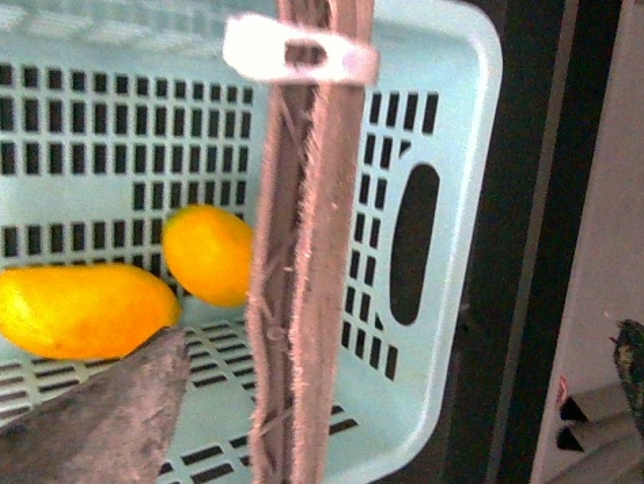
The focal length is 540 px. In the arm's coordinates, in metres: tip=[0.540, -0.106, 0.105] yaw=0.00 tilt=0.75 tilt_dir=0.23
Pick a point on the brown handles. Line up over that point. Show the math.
Brown handles: at (310, 246)
Where the gripper would land: (317, 281)
Offset right in the picture ≈ -0.002 m
Offset up in the picture ≈ 0.009 m
Picture right, in the arm's axes = (cos(yaw), sin(yaw)) = (cos(0.00), sin(0.00)) = (1.000, 0.000)
Picture up, in the arm's axes = (-sin(yaw), cos(yaw)) = (0.000, 1.000)
Move = offset right * picture right + offset up * picture up = -0.002 * (1.000, 0.000) + 0.009 * (0.000, 1.000) = (-0.002, 0.009) m
Target = tip + move = (0.540, -0.106) + (-0.002, 0.009) = (0.538, -0.097) m
Distance to move = sqrt((-0.002)^2 + 0.009^2) = 0.009 m
Lined up to begin with (within 0.02 m)? 0.009 < 0.02, so yes
